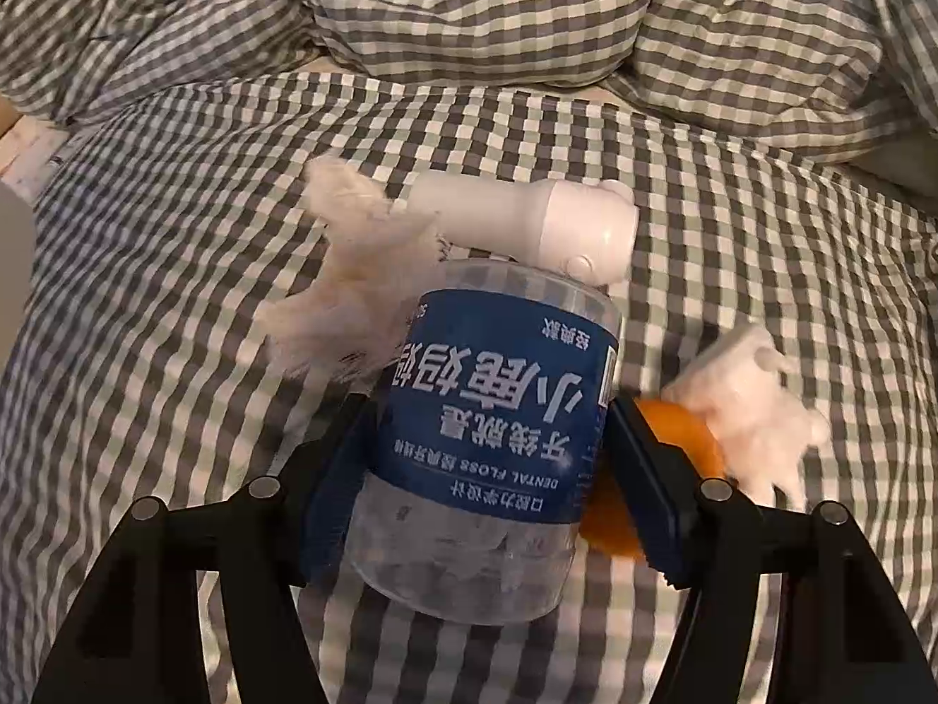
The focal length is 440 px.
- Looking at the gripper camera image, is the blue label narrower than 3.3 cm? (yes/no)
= no
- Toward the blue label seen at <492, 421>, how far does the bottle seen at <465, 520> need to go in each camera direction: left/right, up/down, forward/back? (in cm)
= 0.6 to the right, 2.2 up, 0.5 forward
